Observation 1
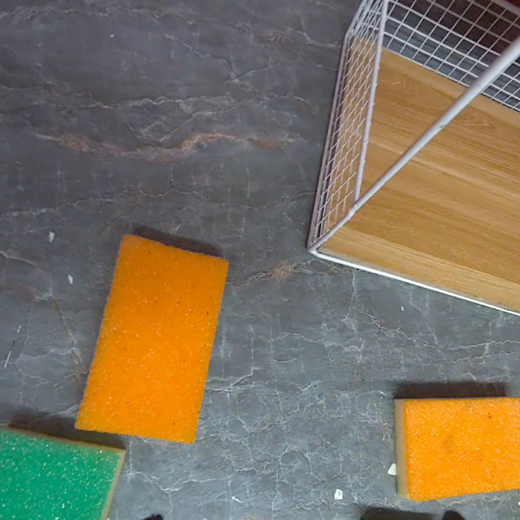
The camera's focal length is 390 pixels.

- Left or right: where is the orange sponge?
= left
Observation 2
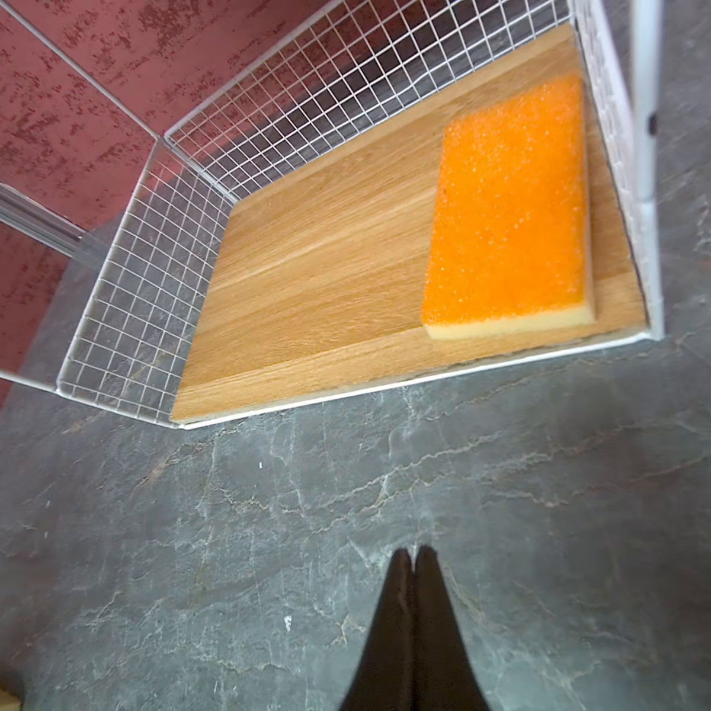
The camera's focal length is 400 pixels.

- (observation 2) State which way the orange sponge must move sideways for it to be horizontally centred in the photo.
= left
